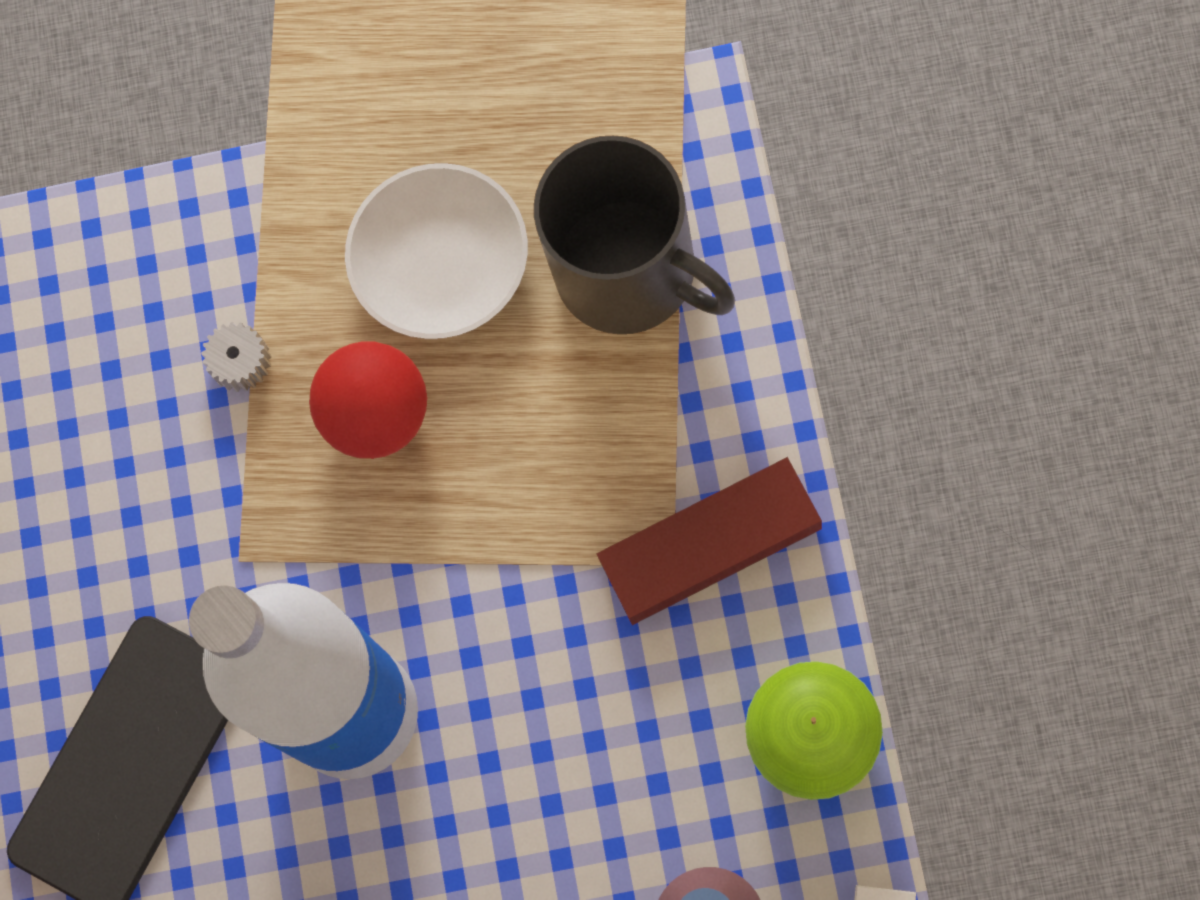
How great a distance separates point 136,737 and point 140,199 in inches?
12.80

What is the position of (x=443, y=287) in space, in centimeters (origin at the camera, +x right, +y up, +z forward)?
(-9.2, 9.5, 139.4)

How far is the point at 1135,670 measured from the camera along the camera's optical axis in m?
2.19

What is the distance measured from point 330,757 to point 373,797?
0.10 m

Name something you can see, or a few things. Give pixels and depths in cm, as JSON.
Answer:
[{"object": "block", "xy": [710, 540], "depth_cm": 132.3}, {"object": "bottle", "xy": [304, 678], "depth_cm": 112.8}]

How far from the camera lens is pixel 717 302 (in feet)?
4.35

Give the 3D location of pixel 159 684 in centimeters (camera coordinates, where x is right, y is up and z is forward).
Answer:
(-24.9, -13.3, 134.9)

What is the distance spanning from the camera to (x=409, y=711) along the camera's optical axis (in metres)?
1.31

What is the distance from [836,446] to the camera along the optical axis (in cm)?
226.6

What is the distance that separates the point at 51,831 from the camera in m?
1.33

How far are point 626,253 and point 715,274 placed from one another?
10.5 cm

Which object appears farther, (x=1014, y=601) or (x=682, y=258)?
(x=1014, y=601)

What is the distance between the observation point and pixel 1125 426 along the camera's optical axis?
2.25m

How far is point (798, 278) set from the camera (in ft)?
7.58

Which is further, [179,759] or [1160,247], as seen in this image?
[1160,247]

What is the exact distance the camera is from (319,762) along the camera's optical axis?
1256 mm

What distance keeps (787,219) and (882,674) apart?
45.5 cm
